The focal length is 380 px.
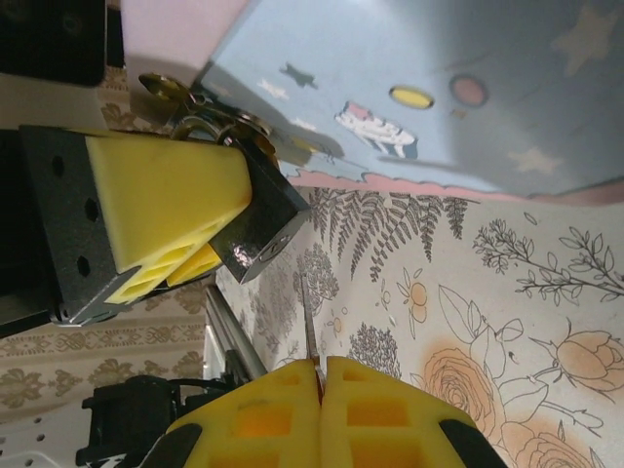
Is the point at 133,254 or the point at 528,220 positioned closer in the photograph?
the point at 133,254

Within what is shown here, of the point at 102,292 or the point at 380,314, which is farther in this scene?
the point at 380,314

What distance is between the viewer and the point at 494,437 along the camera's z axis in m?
0.132

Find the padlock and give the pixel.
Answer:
[261,222]

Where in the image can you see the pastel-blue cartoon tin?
(439,88)

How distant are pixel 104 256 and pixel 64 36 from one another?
0.095m

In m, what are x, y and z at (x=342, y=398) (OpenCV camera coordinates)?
(0.005, 0.031, 0.071)

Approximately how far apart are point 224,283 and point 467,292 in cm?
45.3

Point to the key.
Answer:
(309, 323)

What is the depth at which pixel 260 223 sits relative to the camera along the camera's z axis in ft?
0.336

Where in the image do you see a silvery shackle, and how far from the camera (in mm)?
(210,121), 107 mm

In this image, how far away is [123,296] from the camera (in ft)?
0.365

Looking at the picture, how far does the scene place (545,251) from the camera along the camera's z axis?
0.116m

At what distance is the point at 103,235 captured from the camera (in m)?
0.093

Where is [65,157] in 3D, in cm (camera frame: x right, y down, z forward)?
(-6.4, -2.0, 9.7)

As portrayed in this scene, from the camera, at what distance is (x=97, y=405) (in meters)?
0.344

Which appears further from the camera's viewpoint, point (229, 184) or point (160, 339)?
point (160, 339)

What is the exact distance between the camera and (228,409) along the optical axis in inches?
2.68

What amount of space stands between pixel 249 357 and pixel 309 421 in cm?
38.7

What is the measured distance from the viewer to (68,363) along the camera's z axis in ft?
2.016

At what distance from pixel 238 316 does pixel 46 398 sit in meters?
0.401
